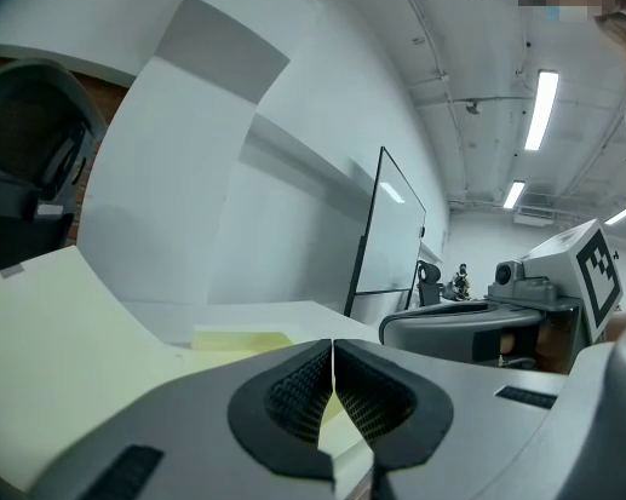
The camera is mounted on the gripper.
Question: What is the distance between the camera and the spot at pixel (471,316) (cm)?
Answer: 8.7cm

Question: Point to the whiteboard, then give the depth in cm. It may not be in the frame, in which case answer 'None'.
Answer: (395,235), 121.5cm

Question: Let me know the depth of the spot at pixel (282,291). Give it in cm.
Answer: 97.7cm

